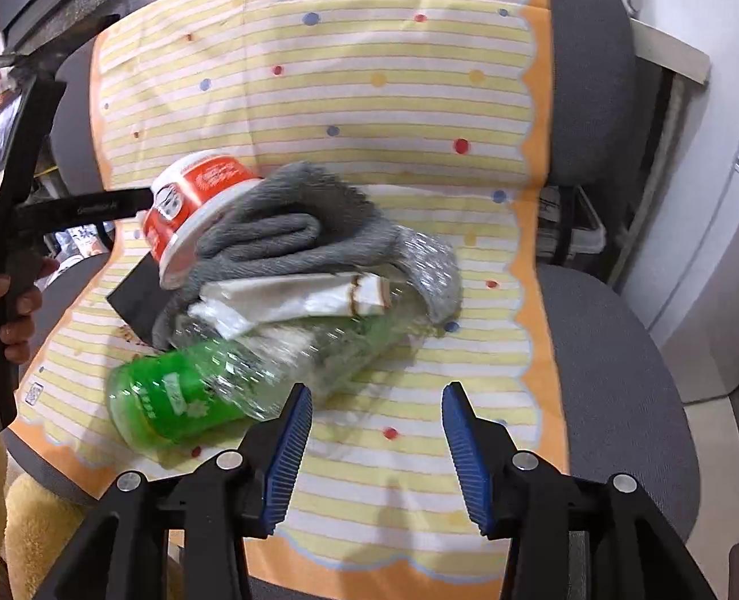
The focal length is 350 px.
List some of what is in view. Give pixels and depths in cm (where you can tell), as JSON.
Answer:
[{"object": "cup", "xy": [194, 208]}, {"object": "grey sock", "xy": [302, 237]}, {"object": "yellow striped cushion", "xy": [371, 89], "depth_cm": 28.5}, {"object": "grey office chair", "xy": [616, 374], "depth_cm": 23.8}, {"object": "green label", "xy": [171, 397], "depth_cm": 19.0}]

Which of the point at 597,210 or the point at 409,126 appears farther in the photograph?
the point at 597,210

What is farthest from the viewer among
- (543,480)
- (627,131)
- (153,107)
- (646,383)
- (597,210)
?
(597,210)

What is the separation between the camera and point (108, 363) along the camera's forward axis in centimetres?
28.7

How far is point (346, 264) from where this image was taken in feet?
0.725

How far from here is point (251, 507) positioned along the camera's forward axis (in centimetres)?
6.5

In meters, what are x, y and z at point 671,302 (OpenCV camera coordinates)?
(0.516, 0.002, 0.435)

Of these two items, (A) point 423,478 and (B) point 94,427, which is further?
(B) point 94,427

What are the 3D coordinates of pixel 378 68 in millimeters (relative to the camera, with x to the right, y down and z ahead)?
(8, -214, 273)

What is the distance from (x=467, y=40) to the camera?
0.818ft

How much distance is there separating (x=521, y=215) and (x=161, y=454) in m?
0.404

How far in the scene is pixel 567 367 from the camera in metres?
0.253

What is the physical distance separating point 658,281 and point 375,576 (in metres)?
0.640

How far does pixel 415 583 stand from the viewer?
15.8cm

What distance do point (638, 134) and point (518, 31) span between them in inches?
14.21

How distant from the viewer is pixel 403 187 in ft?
1.145

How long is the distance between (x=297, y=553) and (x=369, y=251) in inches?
7.87

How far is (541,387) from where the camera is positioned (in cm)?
24.5
